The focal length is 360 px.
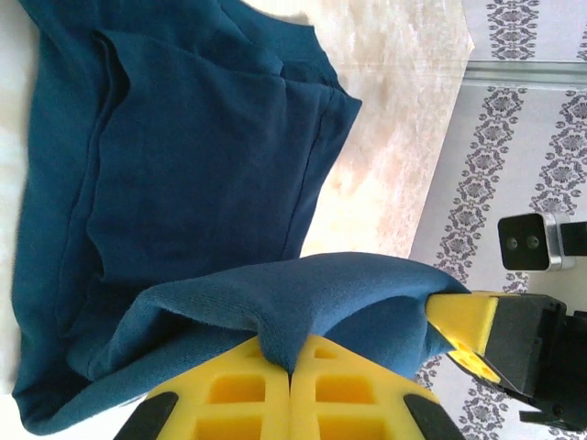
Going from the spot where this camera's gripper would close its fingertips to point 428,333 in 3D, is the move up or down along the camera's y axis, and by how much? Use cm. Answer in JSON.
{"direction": "down", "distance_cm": 3.5}

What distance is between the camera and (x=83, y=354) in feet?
0.575

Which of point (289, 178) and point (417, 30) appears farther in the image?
point (417, 30)

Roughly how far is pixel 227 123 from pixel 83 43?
0.289 ft

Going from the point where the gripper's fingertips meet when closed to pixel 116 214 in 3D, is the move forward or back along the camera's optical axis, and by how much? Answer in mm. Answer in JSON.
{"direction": "forward", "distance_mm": 90}

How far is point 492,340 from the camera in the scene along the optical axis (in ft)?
0.675

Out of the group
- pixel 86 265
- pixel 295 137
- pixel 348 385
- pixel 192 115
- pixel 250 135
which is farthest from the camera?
pixel 295 137

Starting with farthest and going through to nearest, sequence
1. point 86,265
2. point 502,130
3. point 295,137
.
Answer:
point 502,130, point 295,137, point 86,265

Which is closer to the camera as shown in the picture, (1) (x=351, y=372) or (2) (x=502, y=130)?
(1) (x=351, y=372)

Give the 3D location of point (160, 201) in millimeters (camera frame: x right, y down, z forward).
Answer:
(-71, -12, 202)

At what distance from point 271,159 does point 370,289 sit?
0.509 feet

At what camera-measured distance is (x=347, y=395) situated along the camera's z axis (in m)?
0.072

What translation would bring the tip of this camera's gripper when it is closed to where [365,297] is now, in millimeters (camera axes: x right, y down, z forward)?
(28, -7, 37)

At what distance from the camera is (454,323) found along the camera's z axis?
0.703 feet

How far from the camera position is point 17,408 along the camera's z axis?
0.177m

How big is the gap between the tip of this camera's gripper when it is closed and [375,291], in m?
0.058

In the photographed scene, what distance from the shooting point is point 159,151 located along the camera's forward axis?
0.632 feet

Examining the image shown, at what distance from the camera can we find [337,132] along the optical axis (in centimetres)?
32.6

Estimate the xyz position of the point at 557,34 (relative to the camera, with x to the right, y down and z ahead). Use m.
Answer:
(0.437, -0.306, 0.579)

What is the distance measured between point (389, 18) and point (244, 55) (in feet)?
0.785

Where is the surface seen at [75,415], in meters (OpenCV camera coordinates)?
(-0.086, 0.078, 0.144)

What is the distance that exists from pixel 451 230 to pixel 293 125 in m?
0.588

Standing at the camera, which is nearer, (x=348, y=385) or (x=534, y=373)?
(x=348, y=385)

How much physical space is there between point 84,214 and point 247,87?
0.399ft

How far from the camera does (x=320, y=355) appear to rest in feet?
0.266

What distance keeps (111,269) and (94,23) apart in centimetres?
11.5

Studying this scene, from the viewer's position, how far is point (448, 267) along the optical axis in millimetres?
744
